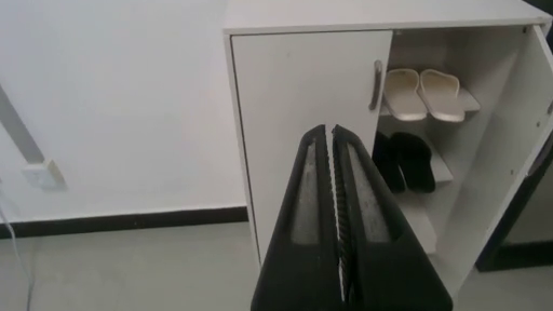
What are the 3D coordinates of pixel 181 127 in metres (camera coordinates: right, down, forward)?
(-0.224, -0.066, 0.862)

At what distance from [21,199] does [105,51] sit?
1.751 ft

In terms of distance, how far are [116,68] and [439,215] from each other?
0.814 metres

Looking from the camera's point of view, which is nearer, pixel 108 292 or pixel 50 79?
pixel 50 79

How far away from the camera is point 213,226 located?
3.531ft

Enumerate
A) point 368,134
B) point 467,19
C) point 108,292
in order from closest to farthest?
point 467,19
point 368,134
point 108,292

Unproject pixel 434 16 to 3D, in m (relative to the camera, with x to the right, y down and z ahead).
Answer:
(0.216, -0.189, 0.465)

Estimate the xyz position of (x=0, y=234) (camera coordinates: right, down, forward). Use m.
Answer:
(-0.789, 0.227, 1.075)

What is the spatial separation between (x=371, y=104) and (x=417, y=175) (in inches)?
11.89

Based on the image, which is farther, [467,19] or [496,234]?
[496,234]

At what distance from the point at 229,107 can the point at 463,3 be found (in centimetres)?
51.7

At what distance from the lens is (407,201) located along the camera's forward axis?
951 mm

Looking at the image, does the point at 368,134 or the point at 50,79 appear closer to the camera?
the point at 368,134

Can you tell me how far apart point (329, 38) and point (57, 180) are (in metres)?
0.825

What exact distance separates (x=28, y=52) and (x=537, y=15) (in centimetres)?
89.7

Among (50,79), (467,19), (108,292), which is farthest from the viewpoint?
(108,292)

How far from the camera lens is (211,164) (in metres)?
0.943

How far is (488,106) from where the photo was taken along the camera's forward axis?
1.998ft

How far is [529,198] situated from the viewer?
28.36 inches

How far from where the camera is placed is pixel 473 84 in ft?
2.155

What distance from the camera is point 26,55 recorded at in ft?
2.415

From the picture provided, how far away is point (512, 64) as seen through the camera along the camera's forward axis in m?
0.535

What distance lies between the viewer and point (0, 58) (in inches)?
29.13
